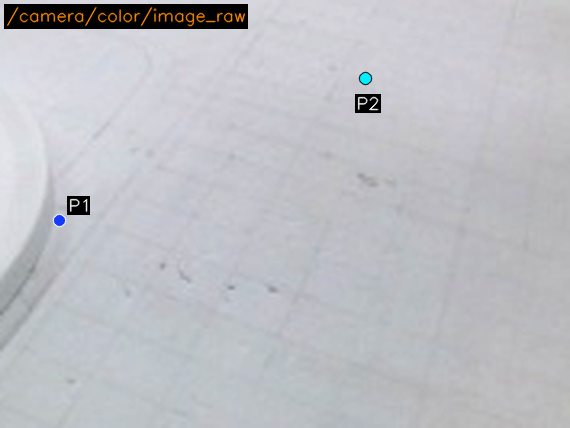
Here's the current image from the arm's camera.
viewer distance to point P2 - 0.354 m
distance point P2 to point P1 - 0.173 m
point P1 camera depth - 0.252 m
